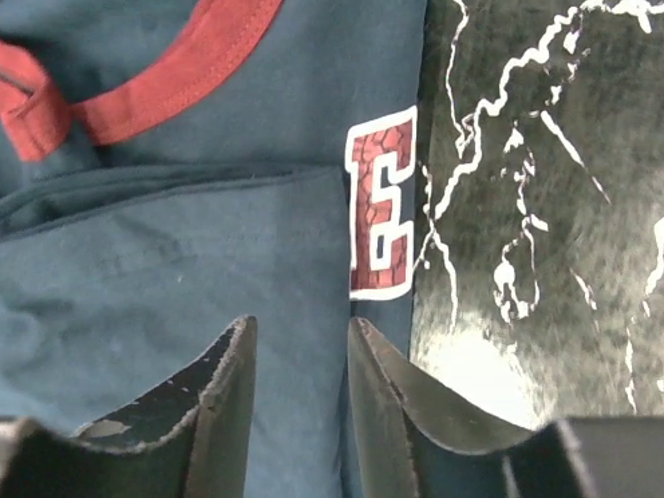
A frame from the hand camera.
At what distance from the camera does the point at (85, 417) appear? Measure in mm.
It's about 200 mm away.

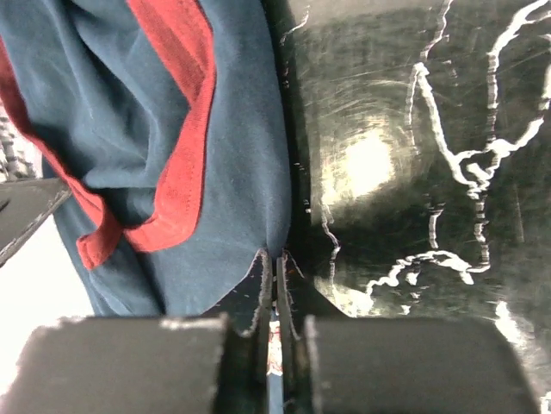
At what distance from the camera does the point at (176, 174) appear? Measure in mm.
It's about 154 mm away.

